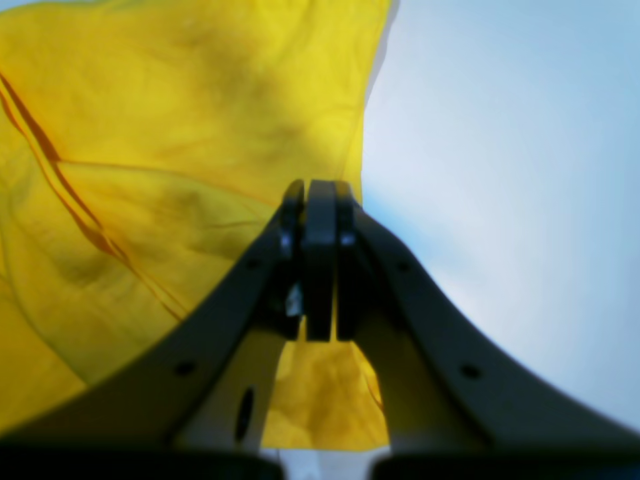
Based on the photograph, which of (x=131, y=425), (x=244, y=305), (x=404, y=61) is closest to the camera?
(x=131, y=425)

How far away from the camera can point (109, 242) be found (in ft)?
0.613

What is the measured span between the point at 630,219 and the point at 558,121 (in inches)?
2.28

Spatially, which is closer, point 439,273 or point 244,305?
point 244,305

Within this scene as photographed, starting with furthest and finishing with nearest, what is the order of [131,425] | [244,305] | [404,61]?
[404,61]
[244,305]
[131,425]

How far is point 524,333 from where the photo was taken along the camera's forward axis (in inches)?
7.00

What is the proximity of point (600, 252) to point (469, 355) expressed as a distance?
0.157 meters

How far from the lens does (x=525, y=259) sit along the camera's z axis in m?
0.175

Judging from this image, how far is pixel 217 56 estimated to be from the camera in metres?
0.178

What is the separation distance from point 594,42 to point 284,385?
221 mm

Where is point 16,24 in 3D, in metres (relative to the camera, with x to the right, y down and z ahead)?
(-0.152, -0.108, 0.184)

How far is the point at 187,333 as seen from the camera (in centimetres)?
6.7

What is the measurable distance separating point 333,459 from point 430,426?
0.156m

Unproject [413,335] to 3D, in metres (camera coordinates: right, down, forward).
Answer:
(0.016, 0.017, 0.064)

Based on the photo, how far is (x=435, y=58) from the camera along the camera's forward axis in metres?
0.172

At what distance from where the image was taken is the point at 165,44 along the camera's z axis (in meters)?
0.180

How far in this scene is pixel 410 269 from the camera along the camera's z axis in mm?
82

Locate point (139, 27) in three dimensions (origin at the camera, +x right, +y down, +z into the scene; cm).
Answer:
(-8.9, -10.4, 18.0)

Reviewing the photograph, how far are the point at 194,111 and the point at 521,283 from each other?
0.181 m

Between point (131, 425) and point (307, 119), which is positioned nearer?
point (131, 425)

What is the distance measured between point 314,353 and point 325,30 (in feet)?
0.510

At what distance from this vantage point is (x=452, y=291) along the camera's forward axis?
0.179 m

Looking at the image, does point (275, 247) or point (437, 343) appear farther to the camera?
point (275, 247)
